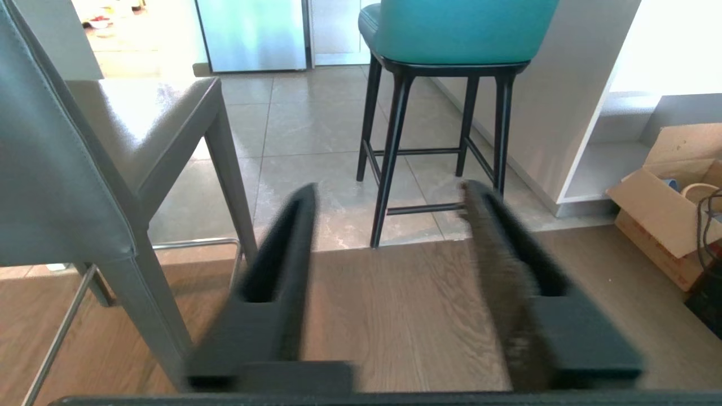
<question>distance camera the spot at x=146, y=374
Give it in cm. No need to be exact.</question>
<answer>around 80 centimeters</answer>
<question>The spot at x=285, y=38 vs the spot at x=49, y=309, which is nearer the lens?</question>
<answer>the spot at x=49, y=309</answer>
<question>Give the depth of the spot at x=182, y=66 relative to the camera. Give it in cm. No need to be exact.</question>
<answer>around 249 centimeters</answer>
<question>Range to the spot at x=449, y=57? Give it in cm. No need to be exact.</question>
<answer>around 79 centimeters</answer>
